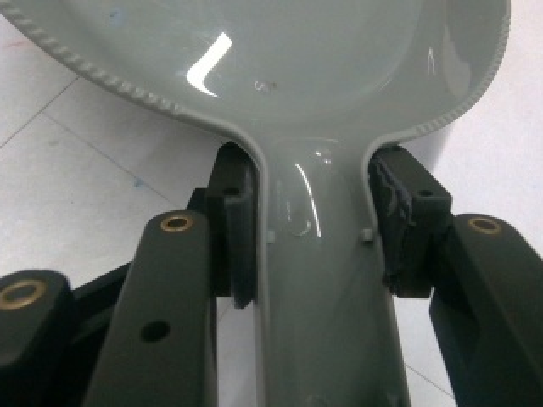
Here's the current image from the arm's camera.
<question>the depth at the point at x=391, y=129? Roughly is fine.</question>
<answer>That's 0.11 m.</answer>
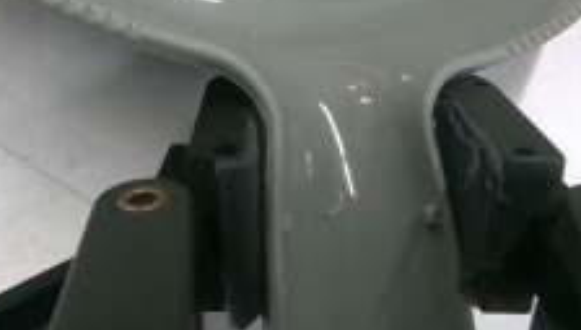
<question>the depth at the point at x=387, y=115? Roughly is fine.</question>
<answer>That's 0.09 m.</answer>
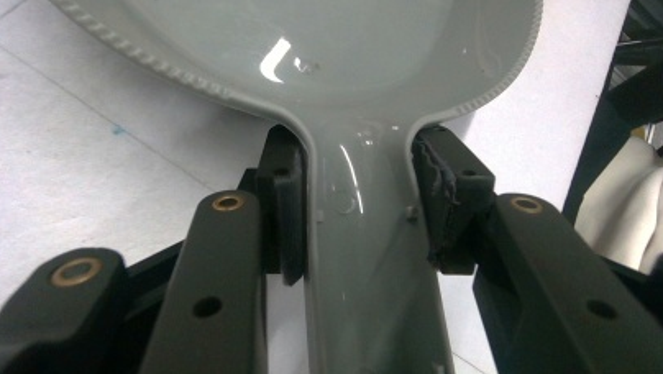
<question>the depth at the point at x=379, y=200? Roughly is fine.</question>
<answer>That's 0.09 m.</answer>
